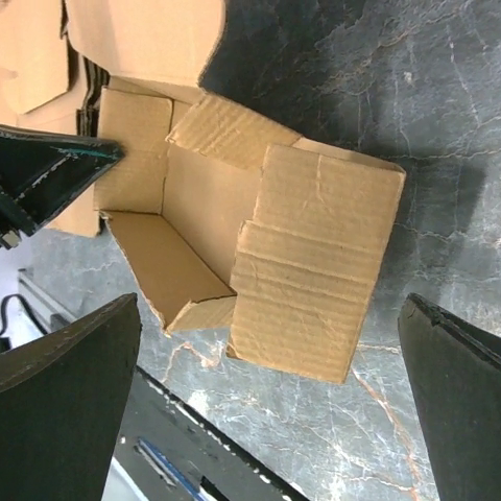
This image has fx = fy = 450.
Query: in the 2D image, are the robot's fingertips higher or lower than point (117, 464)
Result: higher
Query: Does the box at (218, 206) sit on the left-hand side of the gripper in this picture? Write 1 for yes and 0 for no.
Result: 1
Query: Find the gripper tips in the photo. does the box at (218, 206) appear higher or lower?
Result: higher
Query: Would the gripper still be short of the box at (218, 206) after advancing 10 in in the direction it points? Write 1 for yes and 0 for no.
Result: 0
